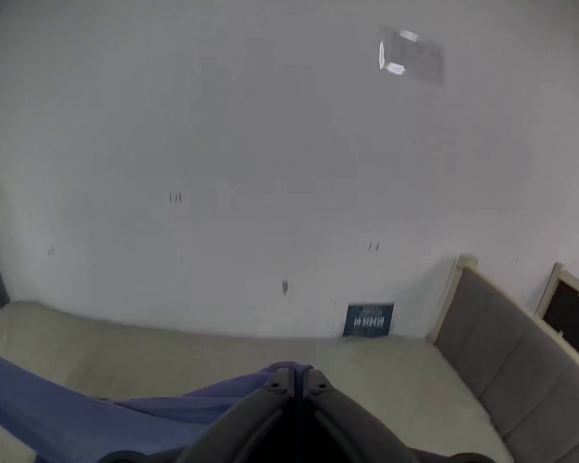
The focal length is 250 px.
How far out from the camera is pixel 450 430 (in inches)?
14.45

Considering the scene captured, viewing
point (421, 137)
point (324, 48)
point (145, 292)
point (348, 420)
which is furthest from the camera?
point (145, 292)

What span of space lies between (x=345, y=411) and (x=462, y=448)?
0.608 metres

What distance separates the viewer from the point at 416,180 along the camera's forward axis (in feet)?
2.226

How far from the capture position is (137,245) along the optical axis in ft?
2.292

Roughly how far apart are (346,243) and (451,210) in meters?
0.383

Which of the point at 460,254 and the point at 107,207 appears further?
the point at 460,254

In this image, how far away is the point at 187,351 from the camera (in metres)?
0.641

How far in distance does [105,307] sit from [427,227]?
1.189 metres

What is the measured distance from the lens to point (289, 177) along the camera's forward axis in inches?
26.28

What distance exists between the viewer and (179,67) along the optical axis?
0.558 metres

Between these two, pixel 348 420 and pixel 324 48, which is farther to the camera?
pixel 324 48

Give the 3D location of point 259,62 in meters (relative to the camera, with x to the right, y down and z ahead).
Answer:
(-0.084, -0.455, 0.570)

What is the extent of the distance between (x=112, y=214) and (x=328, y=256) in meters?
0.699

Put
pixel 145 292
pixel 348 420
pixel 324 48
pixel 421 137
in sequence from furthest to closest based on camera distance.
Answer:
pixel 145 292
pixel 421 137
pixel 324 48
pixel 348 420

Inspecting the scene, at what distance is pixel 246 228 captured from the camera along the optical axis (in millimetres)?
704

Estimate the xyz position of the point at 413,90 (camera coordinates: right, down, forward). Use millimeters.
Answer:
(350, -424, 596)

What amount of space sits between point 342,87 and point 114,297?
100.3cm

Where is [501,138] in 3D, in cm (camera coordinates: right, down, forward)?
(73.8, -36.2, 63.0)

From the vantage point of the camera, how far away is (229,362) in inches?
24.42

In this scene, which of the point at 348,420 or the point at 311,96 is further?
the point at 311,96

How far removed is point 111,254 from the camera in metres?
0.701

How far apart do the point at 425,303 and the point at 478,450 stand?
0.582 m
